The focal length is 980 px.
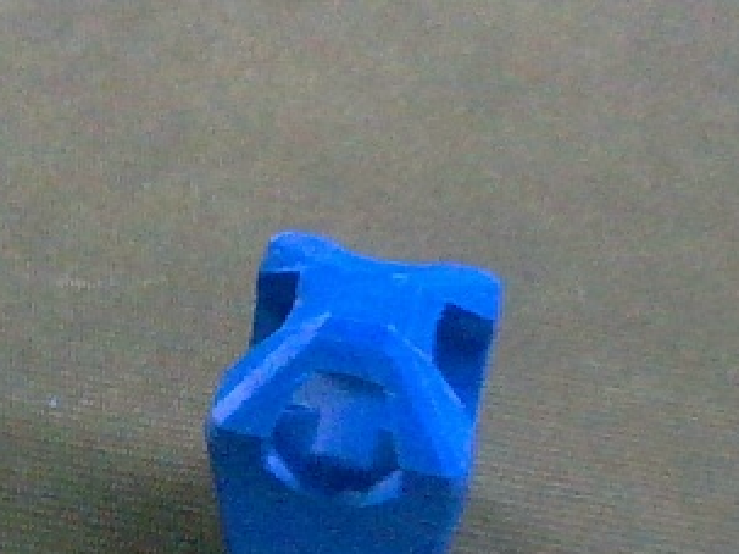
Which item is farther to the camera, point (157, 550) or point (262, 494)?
point (157, 550)

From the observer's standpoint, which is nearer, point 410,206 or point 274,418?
point 274,418

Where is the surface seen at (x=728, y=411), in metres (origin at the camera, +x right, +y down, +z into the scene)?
(0.102, 0.038, 0.276)

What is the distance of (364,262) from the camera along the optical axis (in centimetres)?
18.2

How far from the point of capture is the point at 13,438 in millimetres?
257

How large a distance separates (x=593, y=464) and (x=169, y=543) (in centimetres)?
11.4

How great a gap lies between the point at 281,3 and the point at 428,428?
26.9 centimetres

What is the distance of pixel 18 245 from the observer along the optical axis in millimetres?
303

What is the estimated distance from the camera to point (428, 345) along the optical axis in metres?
0.171

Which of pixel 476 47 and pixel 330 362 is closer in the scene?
pixel 330 362

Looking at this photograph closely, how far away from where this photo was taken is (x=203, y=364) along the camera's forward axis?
0.903ft

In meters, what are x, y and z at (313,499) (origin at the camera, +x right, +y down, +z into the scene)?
(-0.010, 0.042, 0.179)

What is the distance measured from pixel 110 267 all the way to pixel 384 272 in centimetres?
14.5

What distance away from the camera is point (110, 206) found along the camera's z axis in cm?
31.7

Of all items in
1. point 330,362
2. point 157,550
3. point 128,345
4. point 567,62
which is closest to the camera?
point 330,362

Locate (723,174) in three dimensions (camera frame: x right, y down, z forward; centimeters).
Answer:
(12.2, -3.5, 34.5)

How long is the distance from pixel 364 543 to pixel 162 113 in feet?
0.677

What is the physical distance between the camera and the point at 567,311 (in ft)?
0.977

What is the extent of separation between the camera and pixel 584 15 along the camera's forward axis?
404 millimetres

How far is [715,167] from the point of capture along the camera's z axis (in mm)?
348

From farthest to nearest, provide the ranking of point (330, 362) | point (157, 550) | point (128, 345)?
point (128, 345) → point (157, 550) → point (330, 362)

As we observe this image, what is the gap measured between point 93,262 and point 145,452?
0.072 metres

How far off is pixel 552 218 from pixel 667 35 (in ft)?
0.392
